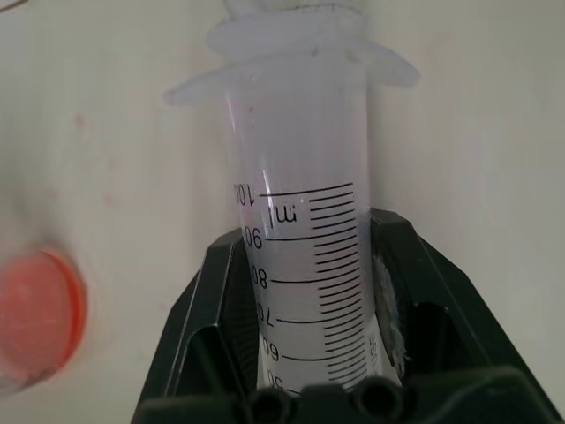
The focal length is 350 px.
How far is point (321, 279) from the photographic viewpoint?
0.08 metres

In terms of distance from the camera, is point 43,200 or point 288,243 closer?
point 288,243

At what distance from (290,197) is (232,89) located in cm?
2.7

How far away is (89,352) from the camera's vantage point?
140 mm

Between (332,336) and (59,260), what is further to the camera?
(59,260)

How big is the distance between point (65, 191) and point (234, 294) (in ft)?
0.37

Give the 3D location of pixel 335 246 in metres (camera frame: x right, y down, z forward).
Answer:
(0.013, 0.008, 0.077)

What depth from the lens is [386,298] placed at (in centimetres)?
7.4

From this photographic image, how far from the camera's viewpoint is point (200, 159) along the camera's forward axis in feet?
0.40

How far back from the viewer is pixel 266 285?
8.2 cm

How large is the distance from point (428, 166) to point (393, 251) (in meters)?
0.04

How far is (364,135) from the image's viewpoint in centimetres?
8.0

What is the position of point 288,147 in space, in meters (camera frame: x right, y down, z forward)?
(0.002, -0.014, 0.074)

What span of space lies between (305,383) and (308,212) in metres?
0.04

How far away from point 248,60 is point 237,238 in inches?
1.63

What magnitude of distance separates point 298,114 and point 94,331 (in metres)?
0.12

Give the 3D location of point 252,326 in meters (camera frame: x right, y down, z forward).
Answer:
(-0.006, 0.026, 0.080)

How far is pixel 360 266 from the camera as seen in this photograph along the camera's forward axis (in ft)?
0.27

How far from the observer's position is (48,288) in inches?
5.79

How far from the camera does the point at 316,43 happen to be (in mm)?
73

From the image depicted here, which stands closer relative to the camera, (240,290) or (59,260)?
(240,290)
